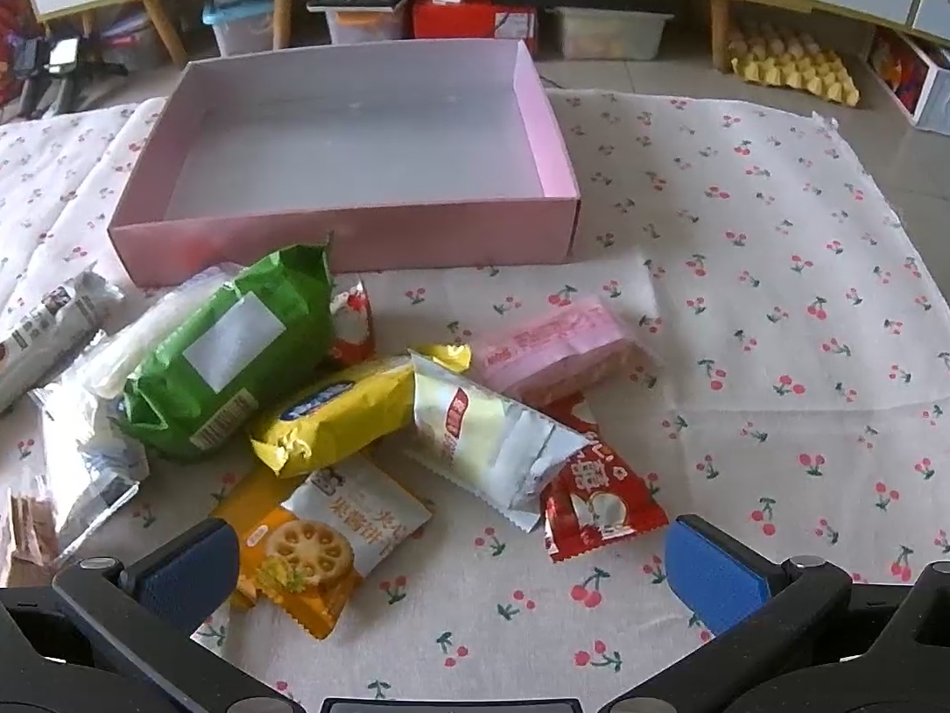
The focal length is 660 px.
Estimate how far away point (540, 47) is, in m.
1.123
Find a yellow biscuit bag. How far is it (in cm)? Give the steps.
Pixel: (352, 513)
Endpoints: (286, 500), (369, 572)
Size in the image = √((369 - 286)² + (572 - 500)²) = 110 px
Actual size ≈ 4.2 cm
Depth = focal length · actual size / size in the image = 660 · 4.2 / 110 = 25.2 cm
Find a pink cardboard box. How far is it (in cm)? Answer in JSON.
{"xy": [410, 154], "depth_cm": 41.3}
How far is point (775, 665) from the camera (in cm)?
6.5
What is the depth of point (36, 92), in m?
1.113
